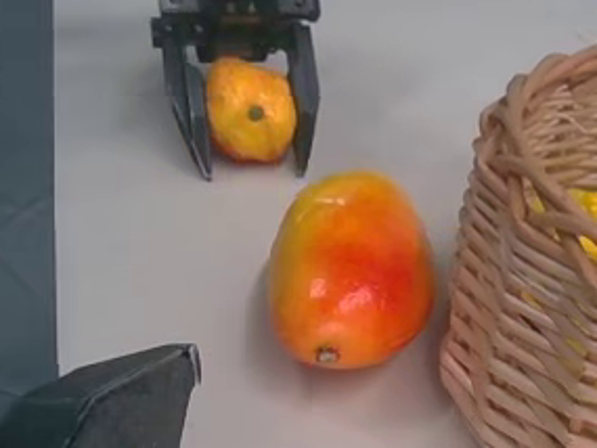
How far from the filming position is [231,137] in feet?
1.369

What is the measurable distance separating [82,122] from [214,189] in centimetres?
9.9

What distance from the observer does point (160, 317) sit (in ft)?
1.120

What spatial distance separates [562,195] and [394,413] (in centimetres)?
12.0

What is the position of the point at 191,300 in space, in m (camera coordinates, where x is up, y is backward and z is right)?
(-0.032, -0.352, -0.043)

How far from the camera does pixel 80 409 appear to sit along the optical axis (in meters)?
0.074

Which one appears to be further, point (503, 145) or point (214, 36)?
point (214, 36)

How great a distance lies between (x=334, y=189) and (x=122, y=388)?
23.6cm

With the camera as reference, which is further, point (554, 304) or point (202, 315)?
point (202, 315)

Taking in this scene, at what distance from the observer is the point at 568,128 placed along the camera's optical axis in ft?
1.055

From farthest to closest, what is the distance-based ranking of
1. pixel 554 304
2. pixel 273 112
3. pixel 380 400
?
pixel 273 112
pixel 380 400
pixel 554 304

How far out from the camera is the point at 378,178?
1.057 feet

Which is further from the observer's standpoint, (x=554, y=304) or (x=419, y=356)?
(x=419, y=356)

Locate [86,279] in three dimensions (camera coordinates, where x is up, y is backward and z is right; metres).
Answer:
(-0.024, -0.360, -0.086)

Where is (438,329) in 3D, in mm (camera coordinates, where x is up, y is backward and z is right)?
(-43, -333, 57)

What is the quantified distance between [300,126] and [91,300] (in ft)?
0.466

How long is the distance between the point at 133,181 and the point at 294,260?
180mm

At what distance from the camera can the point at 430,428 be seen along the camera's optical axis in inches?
11.42

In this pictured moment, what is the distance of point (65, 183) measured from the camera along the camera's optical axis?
433 mm

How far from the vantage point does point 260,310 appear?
348 mm

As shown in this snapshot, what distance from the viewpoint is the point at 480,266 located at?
253 millimetres

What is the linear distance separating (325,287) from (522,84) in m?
0.098

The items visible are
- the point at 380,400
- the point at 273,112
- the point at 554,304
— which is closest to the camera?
the point at 554,304
